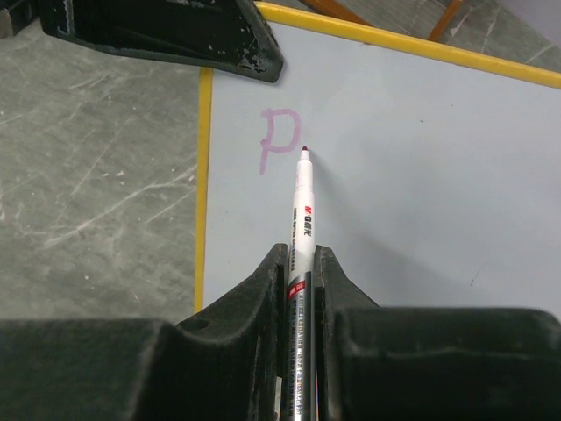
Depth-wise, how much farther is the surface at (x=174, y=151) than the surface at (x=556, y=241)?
Depth-wise, the surface at (x=174, y=151) exceeds the surface at (x=556, y=241) by 17.2 cm.

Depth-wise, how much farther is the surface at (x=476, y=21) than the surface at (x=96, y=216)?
Depth-wise, the surface at (x=476, y=21) exceeds the surface at (x=96, y=216) by 10.9 cm.

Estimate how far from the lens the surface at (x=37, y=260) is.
The range from the camera to the surface at (x=37, y=260) is 36.4 cm.

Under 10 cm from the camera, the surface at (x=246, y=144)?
No

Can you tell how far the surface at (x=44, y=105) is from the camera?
From the lens, the surface at (x=44, y=105) is about 40.1 cm away.

